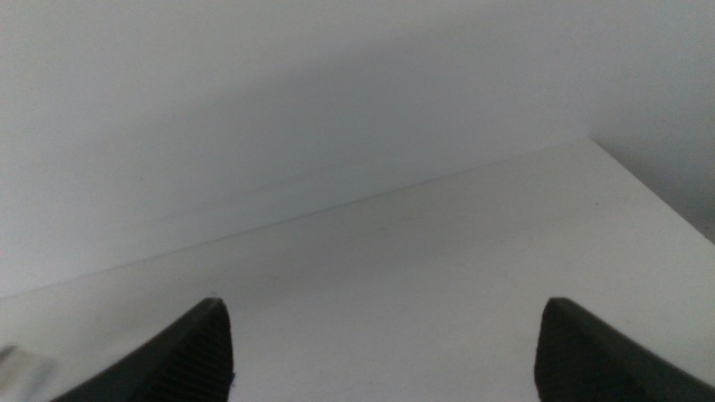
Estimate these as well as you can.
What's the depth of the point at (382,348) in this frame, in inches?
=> roughly 15.9 inches
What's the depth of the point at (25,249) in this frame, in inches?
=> roughly 27.8 inches
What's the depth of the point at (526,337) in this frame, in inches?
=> roughly 14.5 inches
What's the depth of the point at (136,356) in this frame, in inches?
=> roughly 3.5 inches
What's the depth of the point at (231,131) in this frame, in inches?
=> roughly 24.4 inches
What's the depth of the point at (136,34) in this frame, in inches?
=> roughly 22.2 inches
